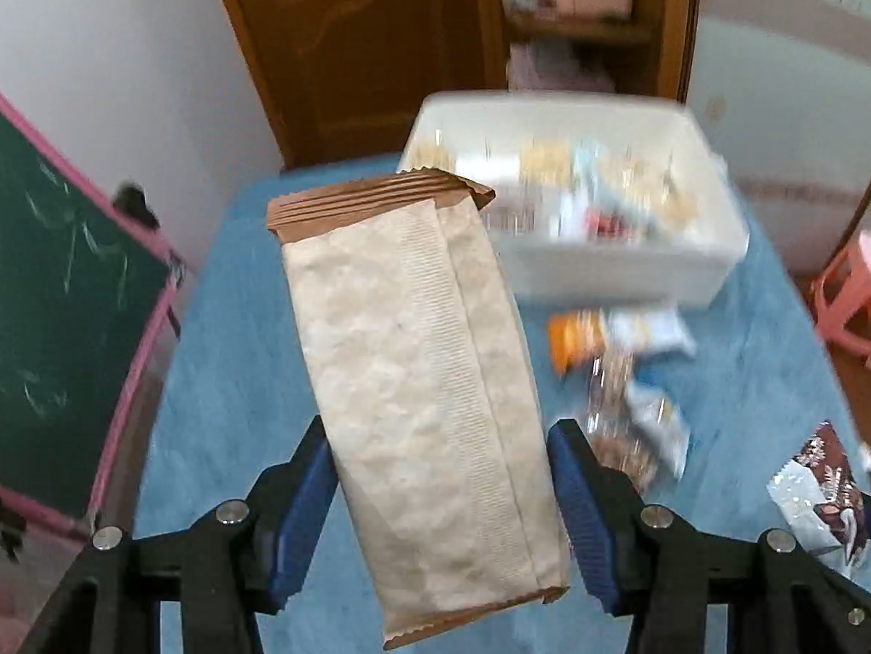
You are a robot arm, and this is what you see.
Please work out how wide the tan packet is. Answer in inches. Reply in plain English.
The tan packet measures 2.1 in across.
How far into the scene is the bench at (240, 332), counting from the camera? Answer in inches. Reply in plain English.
The bench has a depth from the camera of 16.3 in.
